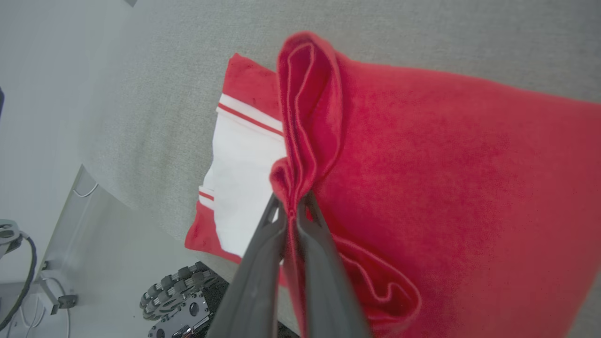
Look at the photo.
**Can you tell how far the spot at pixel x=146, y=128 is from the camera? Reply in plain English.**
Along the camera's viewing axis, the spot at pixel x=146, y=128 is 11.9 in out.

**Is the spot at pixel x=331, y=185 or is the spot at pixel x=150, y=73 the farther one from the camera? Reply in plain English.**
Checking the spot at pixel x=331, y=185 against the spot at pixel x=150, y=73, the farther from the camera turns out to be the spot at pixel x=150, y=73.

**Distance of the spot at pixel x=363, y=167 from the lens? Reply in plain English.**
From the viewpoint of this photo, the spot at pixel x=363, y=167 is 5.8 in away.

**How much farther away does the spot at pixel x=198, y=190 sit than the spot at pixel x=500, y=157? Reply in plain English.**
The spot at pixel x=198, y=190 is more remote from the camera than the spot at pixel x=500, y=157 by 4.9 in.

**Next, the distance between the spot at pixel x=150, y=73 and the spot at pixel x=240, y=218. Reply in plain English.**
Taking depth into account, the spot at pixel x=150, y=73 and the spot at pixel x=240, y=218 are 10.7 in apart.

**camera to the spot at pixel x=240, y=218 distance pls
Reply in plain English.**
The spot at pixel x=240, y=218 is at a depth of 7.8 in.

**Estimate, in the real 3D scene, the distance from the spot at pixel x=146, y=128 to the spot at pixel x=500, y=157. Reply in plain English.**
As the crow flies, the spot at pixel x=146, y=128 to the spot at pixel x=500, y=157 is 14.3 in.

